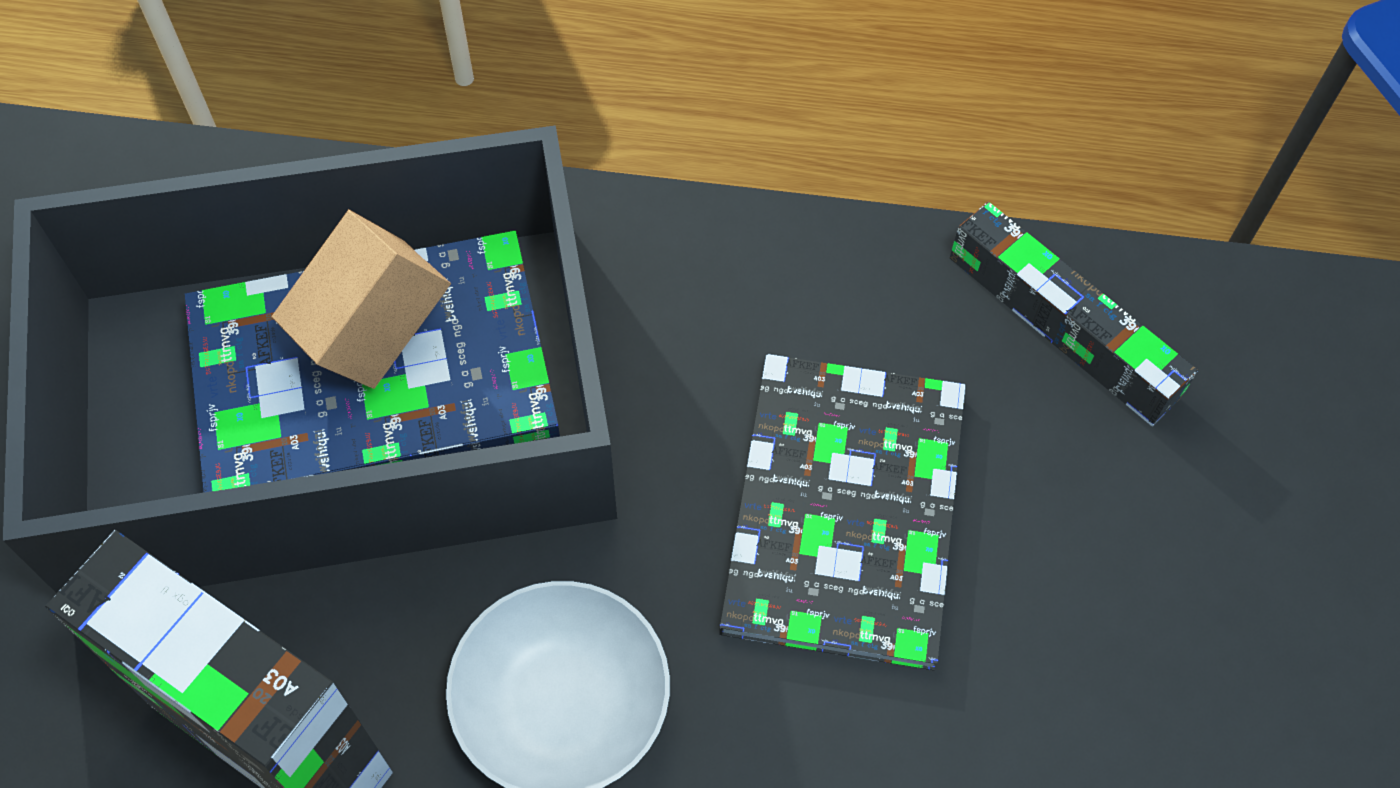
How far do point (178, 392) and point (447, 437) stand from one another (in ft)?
0.711

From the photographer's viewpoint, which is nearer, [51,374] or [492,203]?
[51,374]

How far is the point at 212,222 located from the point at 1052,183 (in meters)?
1.435

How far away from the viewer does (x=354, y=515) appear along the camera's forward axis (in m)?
1.002

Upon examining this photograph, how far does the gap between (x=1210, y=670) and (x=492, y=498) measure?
1.642 ft

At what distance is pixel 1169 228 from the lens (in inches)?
86.51

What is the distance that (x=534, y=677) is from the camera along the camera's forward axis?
1025 mm

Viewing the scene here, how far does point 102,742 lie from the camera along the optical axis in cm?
100.5

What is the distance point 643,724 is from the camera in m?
0.995

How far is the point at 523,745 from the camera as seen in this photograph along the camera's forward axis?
1.003 metres

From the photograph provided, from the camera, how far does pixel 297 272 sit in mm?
1133

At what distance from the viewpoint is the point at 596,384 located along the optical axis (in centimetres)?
99.9

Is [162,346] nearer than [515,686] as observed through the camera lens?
No

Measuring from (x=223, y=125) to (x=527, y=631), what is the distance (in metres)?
1.478

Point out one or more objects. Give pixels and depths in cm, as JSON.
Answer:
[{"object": "box", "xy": [216, 673], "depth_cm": 82.7}, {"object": "book", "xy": [846, 513], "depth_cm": 107.2}]

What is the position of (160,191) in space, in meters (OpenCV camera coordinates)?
(-0.378, -0.142, 1.067)

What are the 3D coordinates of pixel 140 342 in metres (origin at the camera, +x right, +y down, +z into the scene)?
(-0.420, -0.039, 1.144)

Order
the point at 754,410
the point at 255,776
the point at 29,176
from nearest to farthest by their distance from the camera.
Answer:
the point at 255,776 → the point at 754,410 → the point at 29,176
